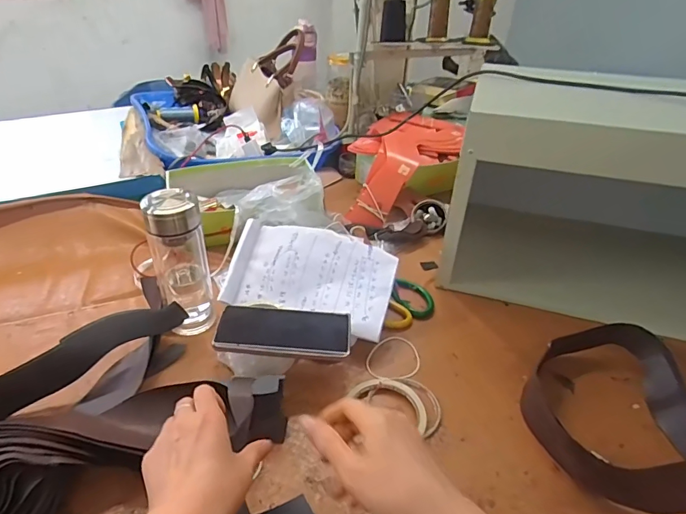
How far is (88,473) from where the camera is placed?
0.413 m

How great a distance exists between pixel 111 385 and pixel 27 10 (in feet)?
6.850

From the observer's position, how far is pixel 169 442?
348mm

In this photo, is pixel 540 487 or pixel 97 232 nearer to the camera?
pixel 540 487

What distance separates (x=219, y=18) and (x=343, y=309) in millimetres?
1950

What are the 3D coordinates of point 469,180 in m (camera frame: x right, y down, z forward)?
(0.164, -0.102, 0.603)

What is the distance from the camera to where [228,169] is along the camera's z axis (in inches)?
35.73

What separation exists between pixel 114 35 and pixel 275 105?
130.9cm

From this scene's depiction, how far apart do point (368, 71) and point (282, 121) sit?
11.18 inches

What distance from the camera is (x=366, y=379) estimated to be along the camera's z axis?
560 millimetres

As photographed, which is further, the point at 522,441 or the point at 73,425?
the point at 522,441

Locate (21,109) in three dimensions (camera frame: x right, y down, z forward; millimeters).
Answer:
(-1507, -690, 1961)

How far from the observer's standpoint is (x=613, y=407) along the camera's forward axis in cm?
54.7

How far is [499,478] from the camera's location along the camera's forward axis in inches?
18.49

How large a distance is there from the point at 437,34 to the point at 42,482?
3.883 feet

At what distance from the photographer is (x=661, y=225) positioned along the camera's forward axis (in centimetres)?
89.3

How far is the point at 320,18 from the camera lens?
2.115 m

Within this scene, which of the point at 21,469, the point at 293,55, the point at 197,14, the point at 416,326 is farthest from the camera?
the point at 197,14

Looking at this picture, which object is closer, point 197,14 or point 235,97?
point 235,97

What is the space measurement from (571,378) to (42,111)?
2394 millimetres

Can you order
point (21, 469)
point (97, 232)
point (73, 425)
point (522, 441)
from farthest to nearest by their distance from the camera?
point (97, 232) → point (522, 441) → point (73, 425) → point (21, 469)

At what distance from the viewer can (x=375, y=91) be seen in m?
1.267

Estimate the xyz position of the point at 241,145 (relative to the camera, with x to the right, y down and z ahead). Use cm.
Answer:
(-25.6, -27.8, 109.2)
